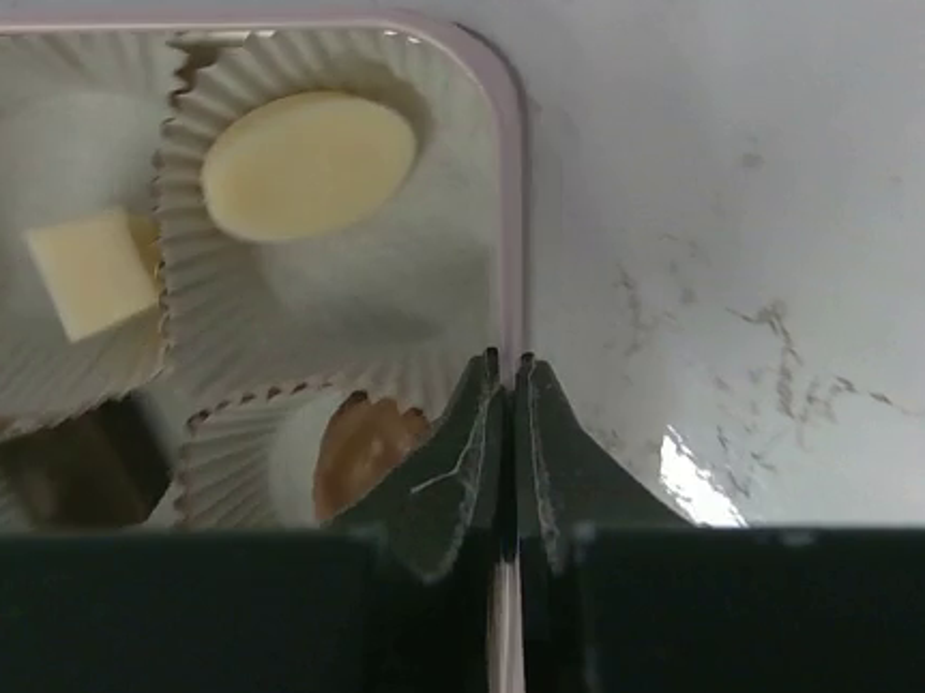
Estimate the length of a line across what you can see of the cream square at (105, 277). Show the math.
Actual span ≈ 2.6 cm
Opposite edges: (86, 218), (120, 322)
Apparent span = √((120 - 86)² + (322 - 218)²) = 109 px
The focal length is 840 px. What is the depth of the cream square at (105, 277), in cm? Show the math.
Distance from the camera = focal length · actual span / apparent span = 840 · 2.6 / 109 = 20.0 cm
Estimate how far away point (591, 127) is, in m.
0.169
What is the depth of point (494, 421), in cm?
11.3
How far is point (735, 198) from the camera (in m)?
0.160
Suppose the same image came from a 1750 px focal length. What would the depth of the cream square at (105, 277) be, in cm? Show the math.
Distance from the camera = focal length · actual span / apparent span = 1750 · 2.6 / 109 = 41.7 cm
